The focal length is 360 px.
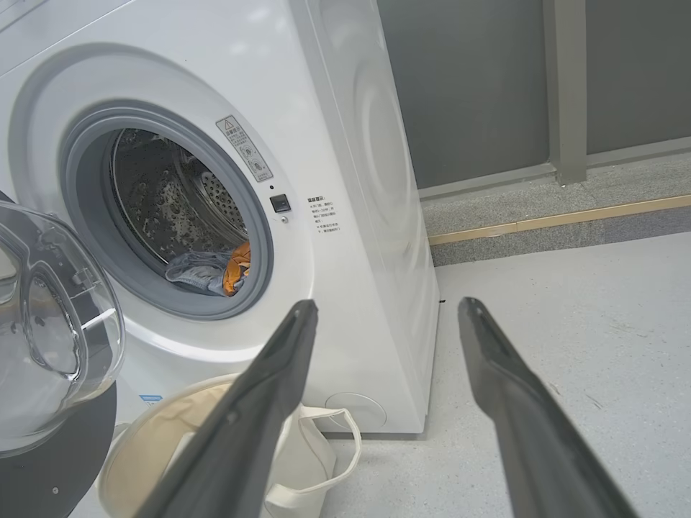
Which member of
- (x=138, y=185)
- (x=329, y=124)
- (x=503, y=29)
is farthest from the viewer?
(x=503, y=29)

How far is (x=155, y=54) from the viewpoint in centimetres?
40.4

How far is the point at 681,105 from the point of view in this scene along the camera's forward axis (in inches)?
37.37

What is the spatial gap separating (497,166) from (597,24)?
0.49 meters

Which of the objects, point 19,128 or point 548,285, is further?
point 548,285

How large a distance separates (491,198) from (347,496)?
98.6cm

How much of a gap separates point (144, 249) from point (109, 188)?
0.373 ft

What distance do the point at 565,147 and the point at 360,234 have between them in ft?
3.14

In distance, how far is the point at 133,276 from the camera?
63.3 cm

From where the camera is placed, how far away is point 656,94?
956 mm

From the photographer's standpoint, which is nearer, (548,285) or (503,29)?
(548,285)

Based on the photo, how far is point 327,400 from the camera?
0.61 m

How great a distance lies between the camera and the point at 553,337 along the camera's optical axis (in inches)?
28.21

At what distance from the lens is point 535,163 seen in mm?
1152

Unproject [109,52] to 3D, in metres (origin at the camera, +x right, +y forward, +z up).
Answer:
(-0.268, 0.425, 0.236)

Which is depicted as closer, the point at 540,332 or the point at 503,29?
the point at 540,332

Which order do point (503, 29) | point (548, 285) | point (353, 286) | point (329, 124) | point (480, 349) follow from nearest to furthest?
point (480, 349), point (329, 124), point (353, 286), point (548, 285), point (503, 29)

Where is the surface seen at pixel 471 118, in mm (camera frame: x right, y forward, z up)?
(417, 1143, 470)

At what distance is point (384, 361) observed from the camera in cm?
53.1

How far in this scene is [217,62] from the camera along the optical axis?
0.39 metres

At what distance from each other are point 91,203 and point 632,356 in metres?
0.97

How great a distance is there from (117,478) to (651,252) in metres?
1.22

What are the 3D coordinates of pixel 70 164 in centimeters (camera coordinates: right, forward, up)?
(-38.3, 53.2, 13.3)
